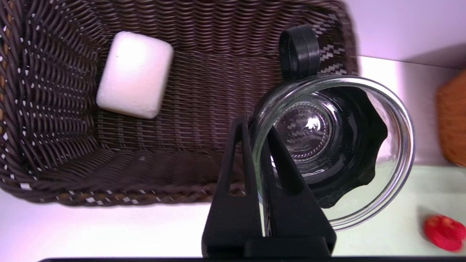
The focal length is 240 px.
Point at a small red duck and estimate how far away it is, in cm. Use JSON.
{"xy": [443, 232], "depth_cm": 31.7}
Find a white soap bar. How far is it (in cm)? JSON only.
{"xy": [135, 74], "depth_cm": 24.2}
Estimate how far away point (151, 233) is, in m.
0.27
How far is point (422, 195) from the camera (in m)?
0.35
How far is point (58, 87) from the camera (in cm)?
20.9
